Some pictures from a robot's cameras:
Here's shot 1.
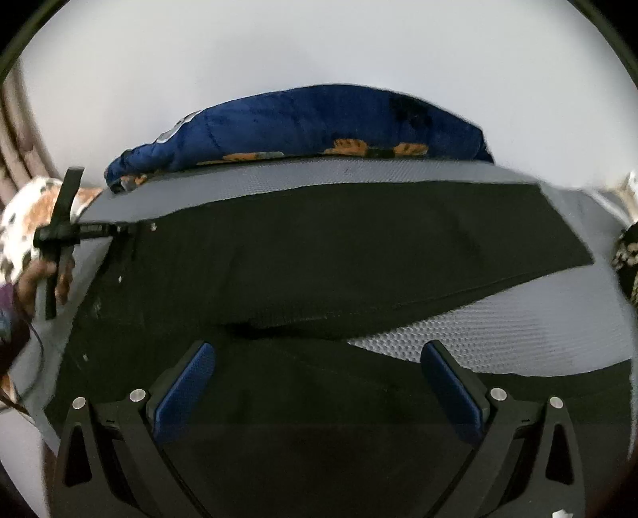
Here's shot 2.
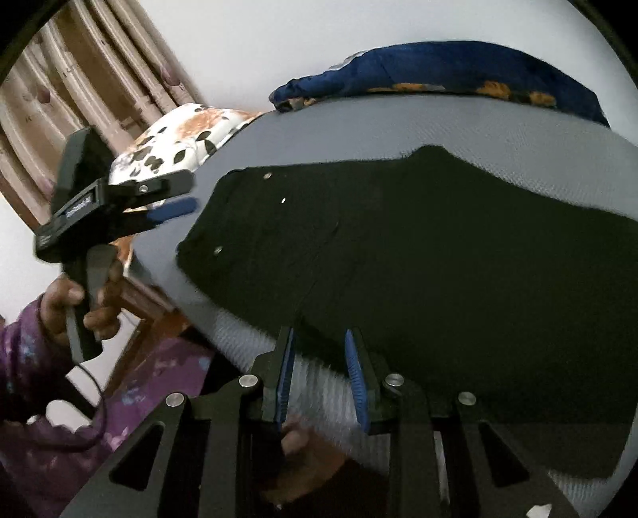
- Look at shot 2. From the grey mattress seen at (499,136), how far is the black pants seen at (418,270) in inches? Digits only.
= 10.3
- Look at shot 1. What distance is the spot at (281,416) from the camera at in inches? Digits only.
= 6.2
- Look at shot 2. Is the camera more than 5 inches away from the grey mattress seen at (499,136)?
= Yep.
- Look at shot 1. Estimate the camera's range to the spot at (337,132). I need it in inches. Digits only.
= 13.3
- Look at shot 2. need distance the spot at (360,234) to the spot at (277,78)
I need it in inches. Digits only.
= 27.7
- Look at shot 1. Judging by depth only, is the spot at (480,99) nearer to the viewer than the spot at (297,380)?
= Nope.
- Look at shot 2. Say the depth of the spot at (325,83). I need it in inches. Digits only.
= 17.6
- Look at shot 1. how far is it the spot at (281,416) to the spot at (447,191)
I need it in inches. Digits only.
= 13.4
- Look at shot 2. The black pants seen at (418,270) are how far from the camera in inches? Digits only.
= 6.5
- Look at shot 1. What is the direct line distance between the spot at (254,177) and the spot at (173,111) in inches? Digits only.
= 12.3
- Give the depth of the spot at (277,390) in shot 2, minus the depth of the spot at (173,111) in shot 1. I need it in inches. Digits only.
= -12.7
